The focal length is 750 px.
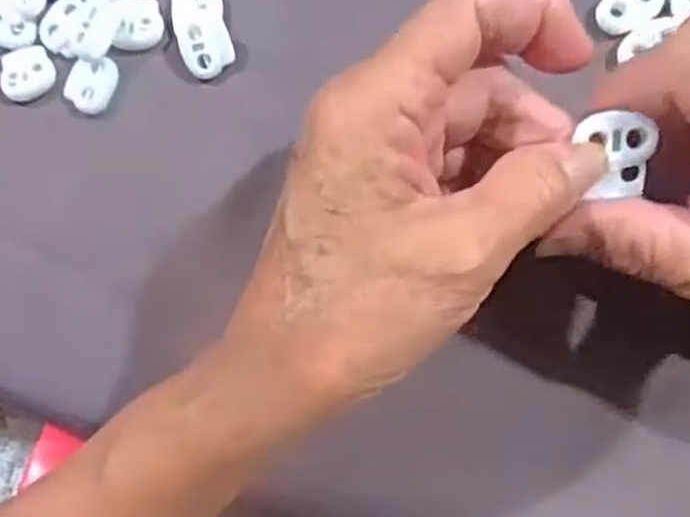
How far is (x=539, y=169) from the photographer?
0.654ft

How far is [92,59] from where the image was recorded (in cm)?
29.6

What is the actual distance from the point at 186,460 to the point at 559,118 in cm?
14.0

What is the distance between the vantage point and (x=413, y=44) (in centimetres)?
20.1

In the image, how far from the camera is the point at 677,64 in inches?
8.20

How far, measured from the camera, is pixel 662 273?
0.699 ft

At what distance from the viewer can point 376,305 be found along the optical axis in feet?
0.598

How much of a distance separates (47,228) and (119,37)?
7.9 centimetres

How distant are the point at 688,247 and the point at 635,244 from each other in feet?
0.043

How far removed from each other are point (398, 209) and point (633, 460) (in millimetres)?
131

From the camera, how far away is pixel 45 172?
0.305 metres

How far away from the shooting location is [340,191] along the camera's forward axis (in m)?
0.189

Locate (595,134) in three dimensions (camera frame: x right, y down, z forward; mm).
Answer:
(68, -32, 220)

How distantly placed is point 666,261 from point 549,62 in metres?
0.063

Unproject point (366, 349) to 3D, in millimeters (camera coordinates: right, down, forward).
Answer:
(5, 23, 183)

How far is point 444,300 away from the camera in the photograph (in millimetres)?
184

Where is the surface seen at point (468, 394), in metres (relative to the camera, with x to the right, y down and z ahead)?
(0.044, 0.050, 0.270)
